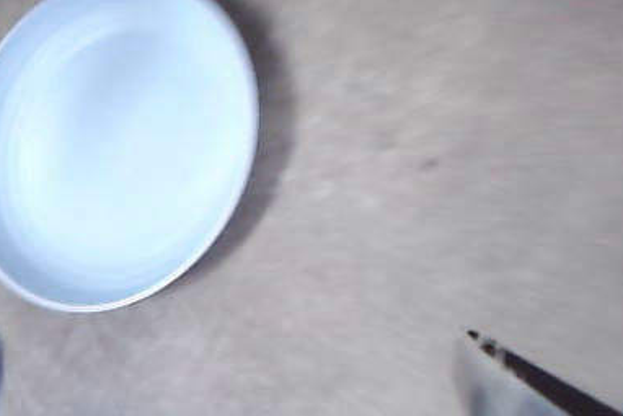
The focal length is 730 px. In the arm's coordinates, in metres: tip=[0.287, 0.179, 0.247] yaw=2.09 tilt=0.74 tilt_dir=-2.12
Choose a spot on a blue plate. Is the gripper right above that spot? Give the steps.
Blue plate: pixel (111, 124)
Where the gripper would land: (438, 382)
Offset right in the picture ≈ -0.184 m
Offset up in the picture ≈ 0.150 m
Picture right, in the arm's axes = (cos(yaw), sin(yaw)) = (cos(2.09), sin(2.09)) = (-0.496, 0.868)
Picture up, in the arm's axes = (-sin(yaw), cos(yaw)) = (-0.868, -0.496)
Move = offset right · picture right + offset up · picture up = -0.184 · (-0.496, 0.868) + 0.150 · (-0.868, -0.496) = (-0.039, -0.234) m
Goal = tip + move = (0.287, 0.179) + (-0.039, -0.234) = (0.248, -0.055) m
Length of the move = √((-0.039)² + (-0.234)²) = 0.237 m
Lined up (within 0.02 m)? 0.237 ≥ 0.02, so no
